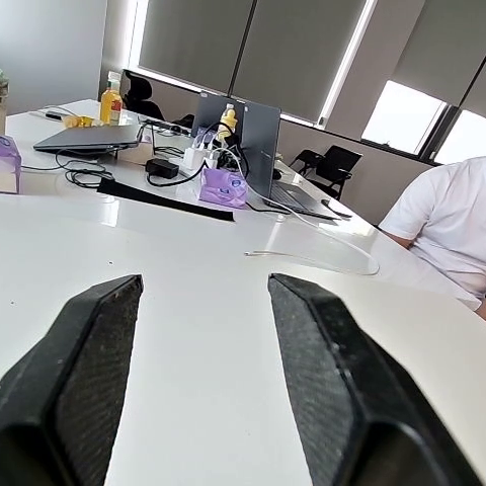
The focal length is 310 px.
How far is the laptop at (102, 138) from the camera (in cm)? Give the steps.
Physical size ≈ 23.1 cm
Edges: (39, 142), (138, 137)
Size in the image = √((138 − 39)² + (142 − 137)²) = 99 px
Depth = focal length × physical size ÷ size in the image = 310 × 23.1 ÷ 99 = 72.3 cm
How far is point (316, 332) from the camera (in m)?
0.066
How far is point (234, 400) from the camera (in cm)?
25.8
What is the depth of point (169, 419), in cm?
22.7
